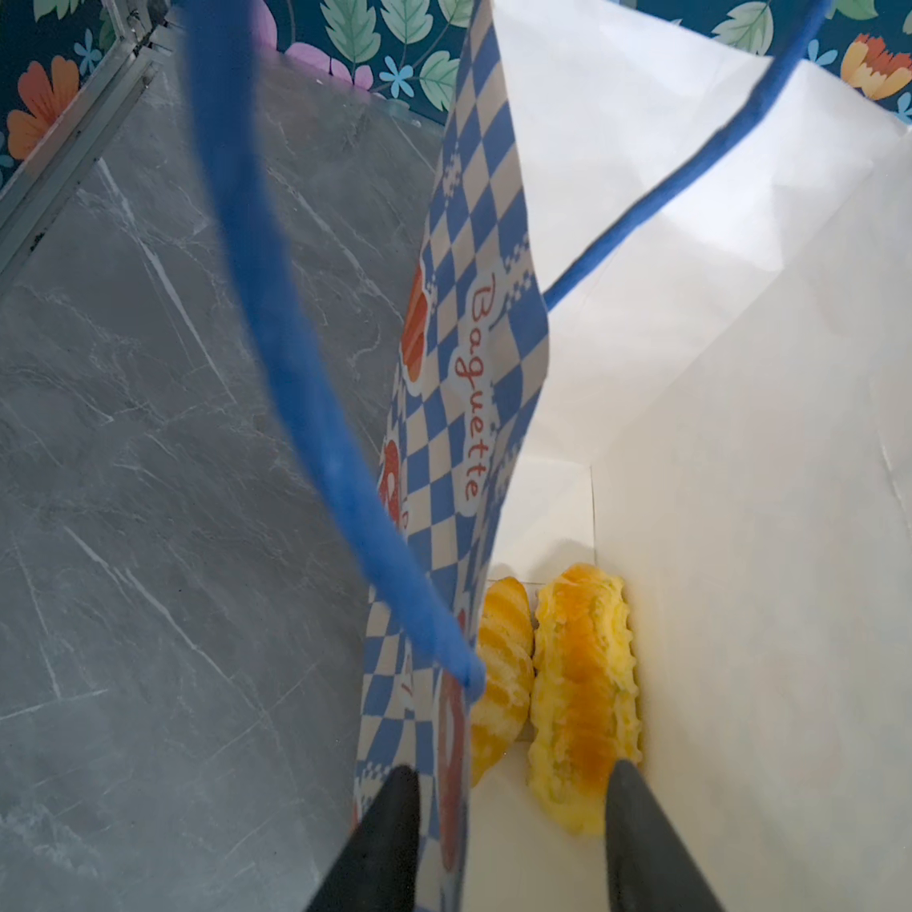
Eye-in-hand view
The gripper's remaining advance to be level with the ribbed yellow fake bread roll located at (583, 692) is 0.163m.
Relative to the end effector, the ribbed yellow fake bread roll located at (583, 692) falls on the right.
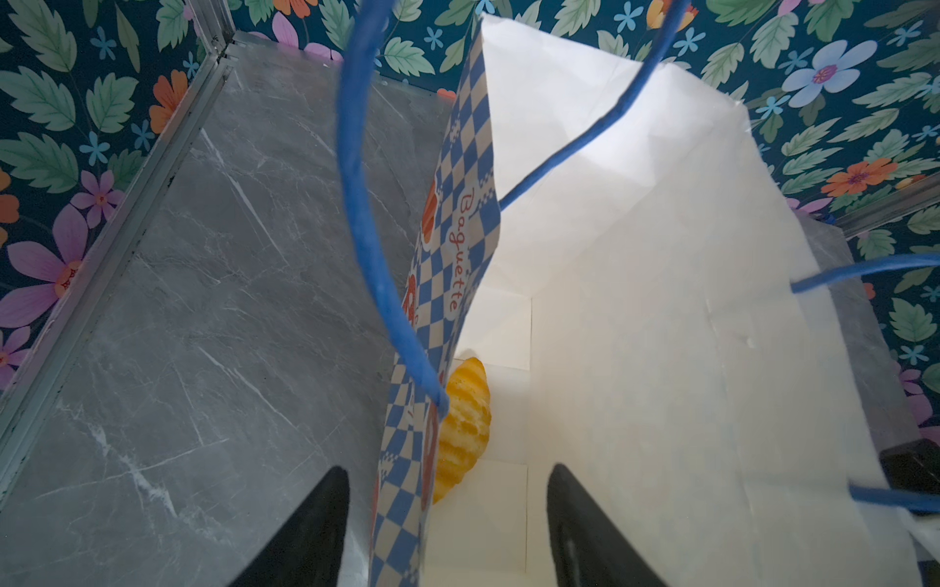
The gripper's remaining advance to be level with the ribbed yellow fake bread roll is 0.158m.
Relative to the end effector, the ribbed yellow fake bread roll falls on the right.
